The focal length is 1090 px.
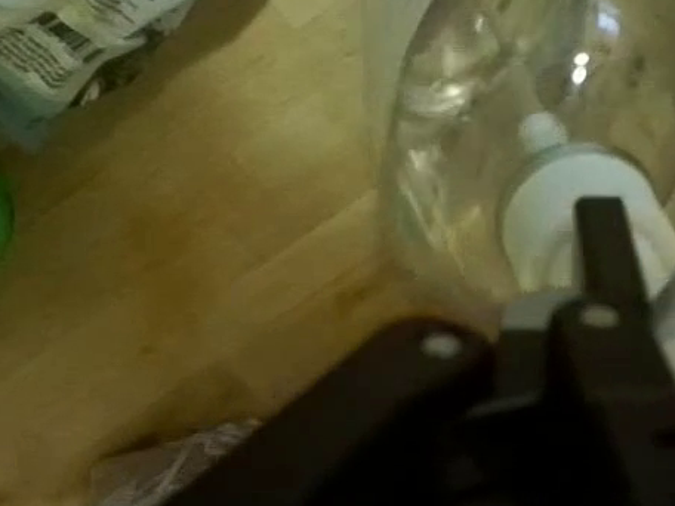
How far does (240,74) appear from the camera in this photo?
1.350 ft

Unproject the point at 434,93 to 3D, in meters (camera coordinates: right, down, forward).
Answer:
(0.020, -0.033, 0.225)

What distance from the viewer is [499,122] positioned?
8.50 inches

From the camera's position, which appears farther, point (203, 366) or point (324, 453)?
point (203, 366)

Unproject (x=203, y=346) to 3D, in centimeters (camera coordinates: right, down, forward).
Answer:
(-5.4, 3.8, 47.1)

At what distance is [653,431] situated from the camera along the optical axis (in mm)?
97

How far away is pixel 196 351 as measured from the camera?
47.2cm

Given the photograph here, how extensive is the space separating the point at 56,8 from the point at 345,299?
178 millimetres

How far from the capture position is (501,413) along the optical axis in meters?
0.119

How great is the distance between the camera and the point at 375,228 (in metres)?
0.445

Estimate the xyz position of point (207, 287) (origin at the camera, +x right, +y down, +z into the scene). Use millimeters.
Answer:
(-51, 13, 457)

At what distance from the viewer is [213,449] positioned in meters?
0.461

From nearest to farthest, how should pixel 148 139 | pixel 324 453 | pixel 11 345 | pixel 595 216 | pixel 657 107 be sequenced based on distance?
pixel 324 453 < pixel 595 216 < pixel 657 107 < pixel 148 139 < pixel 11 345

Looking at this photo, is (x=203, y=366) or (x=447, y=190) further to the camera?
(x=203, y=366)

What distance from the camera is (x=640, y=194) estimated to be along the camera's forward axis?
18.6cm

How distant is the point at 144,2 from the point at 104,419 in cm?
20.9

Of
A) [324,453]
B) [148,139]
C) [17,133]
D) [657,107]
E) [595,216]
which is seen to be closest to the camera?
[324,453]

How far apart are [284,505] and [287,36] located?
32.3 centimetres

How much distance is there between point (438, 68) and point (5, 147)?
24.6cm

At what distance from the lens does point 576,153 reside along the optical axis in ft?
0.653

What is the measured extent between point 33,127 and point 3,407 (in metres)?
0.138

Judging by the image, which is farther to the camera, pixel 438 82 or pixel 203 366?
pixel 203 366

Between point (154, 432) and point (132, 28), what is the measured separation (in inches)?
7.99
